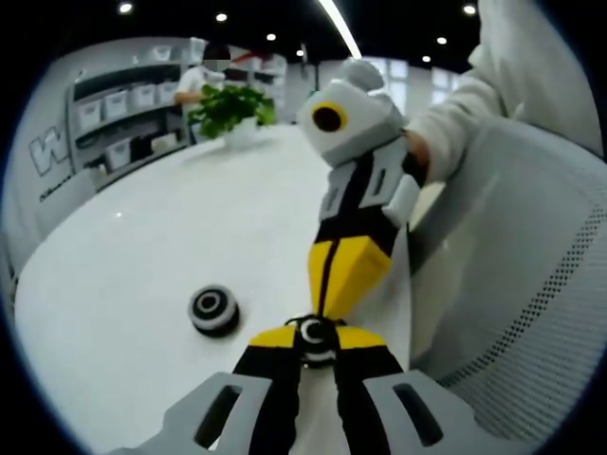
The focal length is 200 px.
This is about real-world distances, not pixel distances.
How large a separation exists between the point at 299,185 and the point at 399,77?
5151mm

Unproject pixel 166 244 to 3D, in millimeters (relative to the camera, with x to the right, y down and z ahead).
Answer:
(-201, 15, 228)

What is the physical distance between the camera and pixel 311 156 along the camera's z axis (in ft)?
1.885

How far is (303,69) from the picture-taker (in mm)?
1583

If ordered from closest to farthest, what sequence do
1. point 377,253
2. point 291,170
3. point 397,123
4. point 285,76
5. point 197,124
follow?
point 377,253 < point 397,123 < point 291,170 < point 197,124 < point 285,76

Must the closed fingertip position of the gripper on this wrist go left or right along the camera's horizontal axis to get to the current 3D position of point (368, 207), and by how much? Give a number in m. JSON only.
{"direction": "right", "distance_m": 0.032}

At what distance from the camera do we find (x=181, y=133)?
2.198 m

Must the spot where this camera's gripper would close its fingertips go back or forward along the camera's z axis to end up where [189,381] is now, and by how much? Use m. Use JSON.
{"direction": "back", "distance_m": 0.020}

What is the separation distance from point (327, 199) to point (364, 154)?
4.9 cm

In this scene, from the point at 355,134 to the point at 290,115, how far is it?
5.234m

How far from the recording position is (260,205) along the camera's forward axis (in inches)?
12.29

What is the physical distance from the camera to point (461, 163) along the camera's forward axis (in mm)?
184

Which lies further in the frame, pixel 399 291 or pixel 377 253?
pixel 399 291

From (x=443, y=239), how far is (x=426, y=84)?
5.319 metres

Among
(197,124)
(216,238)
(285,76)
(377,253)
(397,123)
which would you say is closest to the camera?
(377,253)

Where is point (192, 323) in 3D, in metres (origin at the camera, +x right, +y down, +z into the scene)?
(-0.102, 0.077, 0.138)

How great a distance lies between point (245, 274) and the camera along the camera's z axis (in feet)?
0.623

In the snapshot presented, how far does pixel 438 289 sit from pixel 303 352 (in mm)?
144

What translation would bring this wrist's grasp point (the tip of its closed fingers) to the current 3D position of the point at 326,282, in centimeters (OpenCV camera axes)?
(0.6, -2.9, 0.1)

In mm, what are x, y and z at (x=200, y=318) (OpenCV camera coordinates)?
(-82, 64, 124)

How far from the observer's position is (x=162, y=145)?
1.759 meters

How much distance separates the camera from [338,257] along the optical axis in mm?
114

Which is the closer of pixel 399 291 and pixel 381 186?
pixel 381 186

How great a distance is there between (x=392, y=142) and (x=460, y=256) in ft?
0.412

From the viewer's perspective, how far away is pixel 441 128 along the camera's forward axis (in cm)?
16.5

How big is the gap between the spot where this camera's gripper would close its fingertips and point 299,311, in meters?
0.044

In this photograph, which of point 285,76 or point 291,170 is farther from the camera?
point 285,76
